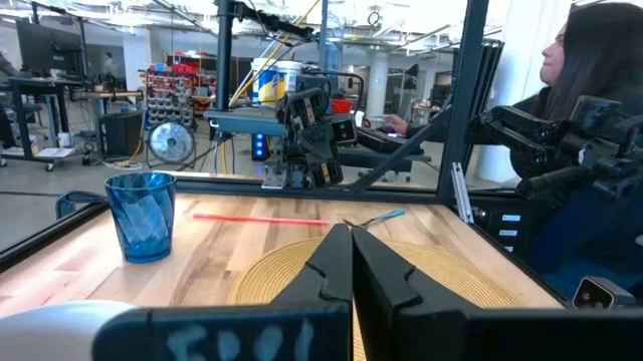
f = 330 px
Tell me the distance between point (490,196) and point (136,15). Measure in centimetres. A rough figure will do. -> 446 cm
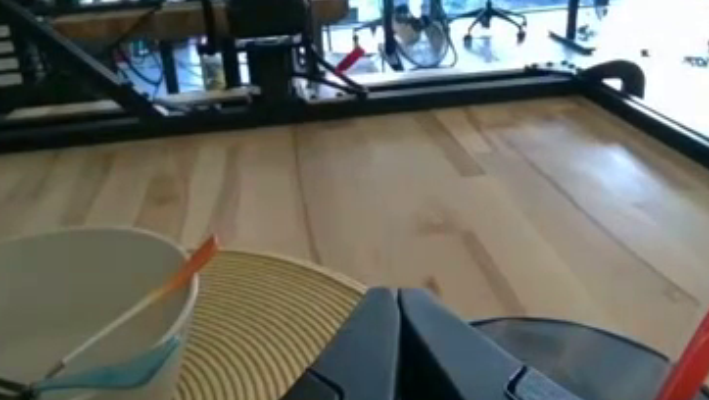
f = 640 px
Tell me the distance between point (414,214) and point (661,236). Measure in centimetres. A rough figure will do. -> 18 cm
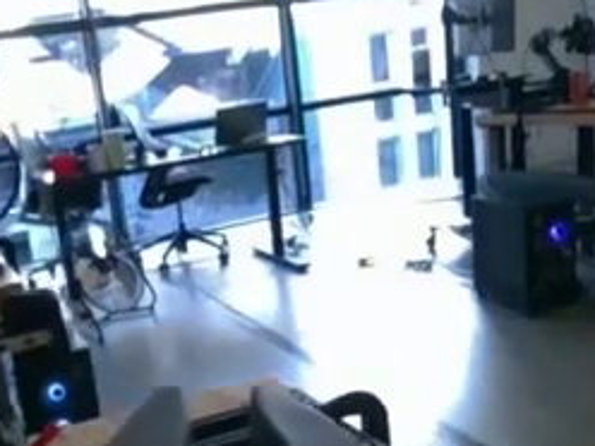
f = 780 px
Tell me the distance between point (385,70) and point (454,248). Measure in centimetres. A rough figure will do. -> 145 cm
